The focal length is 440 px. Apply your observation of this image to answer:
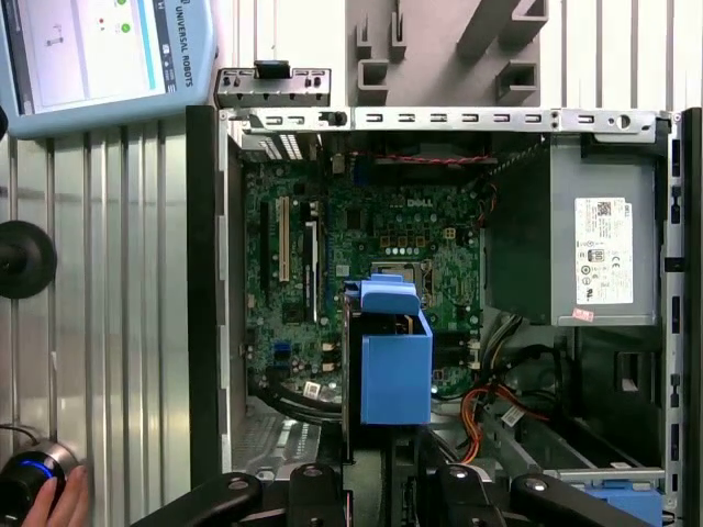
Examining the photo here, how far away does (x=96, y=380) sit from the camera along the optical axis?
466mm

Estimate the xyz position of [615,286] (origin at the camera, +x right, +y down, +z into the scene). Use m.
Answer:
(0.193, 0.013, 0.315)

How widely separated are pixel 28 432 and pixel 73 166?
0.290 metres

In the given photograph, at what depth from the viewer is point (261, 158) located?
0.425m

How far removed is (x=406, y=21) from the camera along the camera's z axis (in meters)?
0.461

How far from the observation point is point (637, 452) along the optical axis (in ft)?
1.143

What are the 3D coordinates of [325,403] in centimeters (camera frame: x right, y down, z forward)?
(-2.3, 11.8, 38.2)

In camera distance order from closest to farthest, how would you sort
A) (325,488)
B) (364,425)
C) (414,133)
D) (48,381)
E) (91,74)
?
(325,488)
(364,425)
(414,133)
(91,74)
(48,381)

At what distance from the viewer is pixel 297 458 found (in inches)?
13.62

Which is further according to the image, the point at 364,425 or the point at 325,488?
the point at 364,425

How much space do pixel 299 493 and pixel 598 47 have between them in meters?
0.556

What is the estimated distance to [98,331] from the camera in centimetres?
46.5

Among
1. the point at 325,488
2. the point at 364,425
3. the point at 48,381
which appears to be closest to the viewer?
the point at 325,488

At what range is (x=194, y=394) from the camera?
0.294 m

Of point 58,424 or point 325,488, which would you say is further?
point 58,424

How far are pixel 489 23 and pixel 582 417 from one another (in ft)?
1.311

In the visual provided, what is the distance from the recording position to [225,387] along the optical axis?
30.1 cm

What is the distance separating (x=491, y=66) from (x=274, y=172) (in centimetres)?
26.1

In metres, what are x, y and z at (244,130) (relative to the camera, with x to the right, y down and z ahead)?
(-0.085, -0.110, 0.343)

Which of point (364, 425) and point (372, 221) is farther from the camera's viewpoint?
point (372, 221)

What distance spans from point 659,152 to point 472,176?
13.0cm

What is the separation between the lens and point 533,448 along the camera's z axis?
16.59 inches

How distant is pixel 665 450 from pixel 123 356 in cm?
49.9
